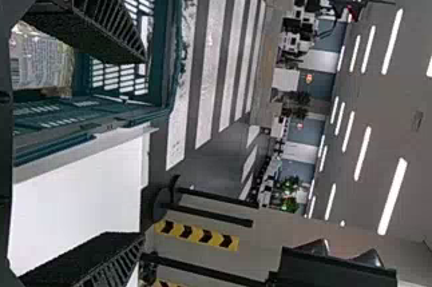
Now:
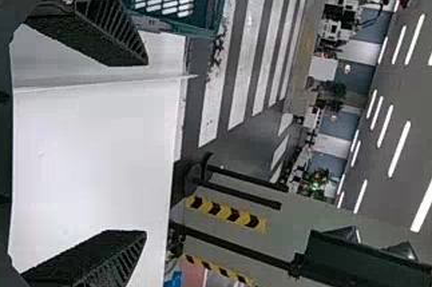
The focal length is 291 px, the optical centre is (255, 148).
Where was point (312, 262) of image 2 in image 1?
[285, 279]
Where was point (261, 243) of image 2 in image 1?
[235, 263]
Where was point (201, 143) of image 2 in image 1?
[169, 165]
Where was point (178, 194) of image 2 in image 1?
[147, 220]
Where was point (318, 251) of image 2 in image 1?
[291, 267]
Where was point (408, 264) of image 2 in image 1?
[375, 272]
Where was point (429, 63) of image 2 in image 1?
[383, 71]
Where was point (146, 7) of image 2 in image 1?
[103, 85]
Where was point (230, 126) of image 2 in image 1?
[198, 144]
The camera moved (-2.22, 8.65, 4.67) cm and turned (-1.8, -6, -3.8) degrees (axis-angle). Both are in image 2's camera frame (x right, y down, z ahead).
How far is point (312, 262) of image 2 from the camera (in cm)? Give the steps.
In image 1: (285, 279)
Lens distortion: small
Corrected for the turn = (285, 279) rotated by (1.8, 6, 3.8) degrees = (307, 273)
Shift in y = 273 − 262 = 11 px
Pixels from centre = 273 − 148 = 125 px
Depth = (focal length × move down − pixels from centre × move ahead) ÷ shift = (291 × 8.65 − 125 × 4.67) ÷ 11 = (2517.15 − 583.75) ÷ 11 = 1933.4 ÷ 11 = 175.8 cm
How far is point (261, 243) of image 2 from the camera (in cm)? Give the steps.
In image 1: (235, 263)
Lens distortion: small
Corrected for the turn = (235, 263) rotated by (1.8, 6, 3.8) degrees = (258, 252)
Shift in y = 252 − 243 = 9 px, too small to triangulate
Depth by eye ≈ 266.6 cm
